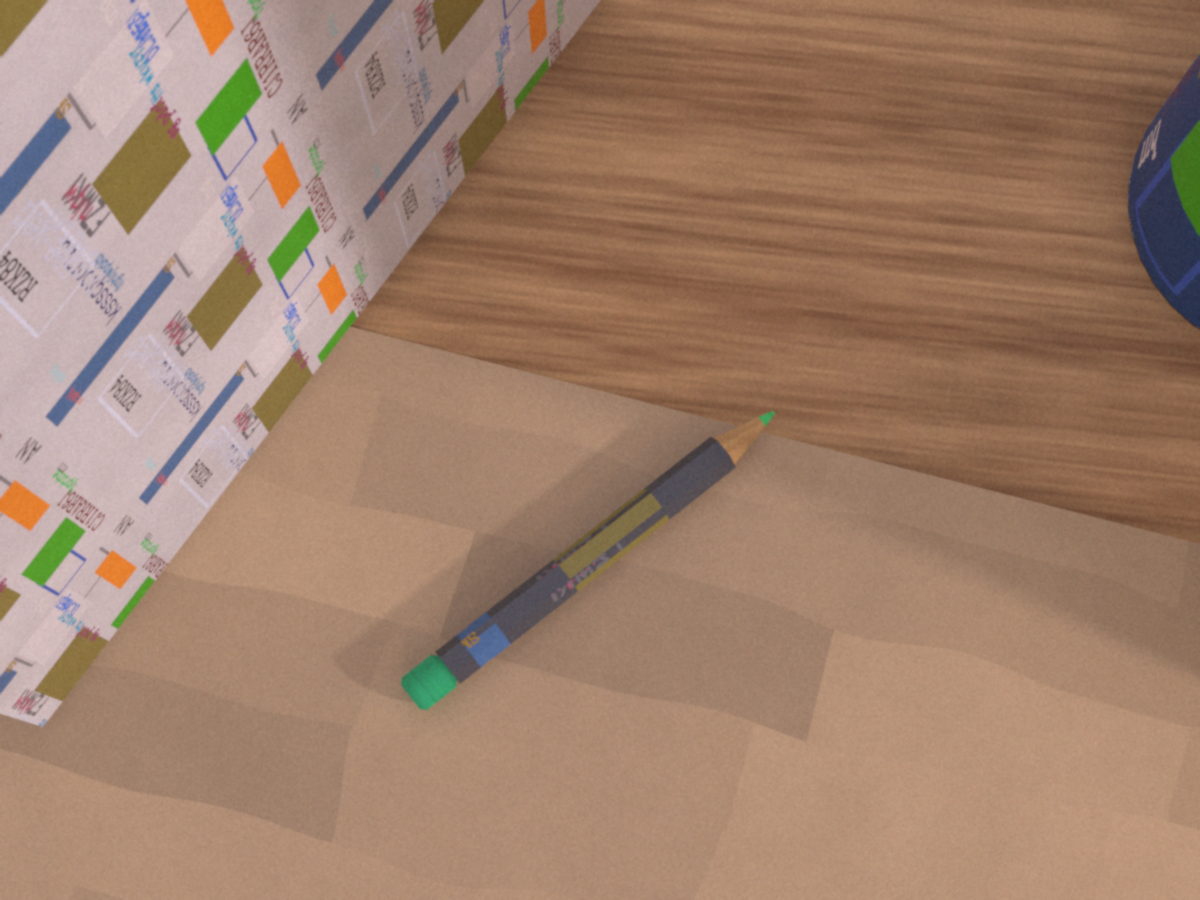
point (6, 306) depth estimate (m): 0.295
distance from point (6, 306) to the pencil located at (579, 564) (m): 0.167
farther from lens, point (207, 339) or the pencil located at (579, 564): pencil located at (579, 564)
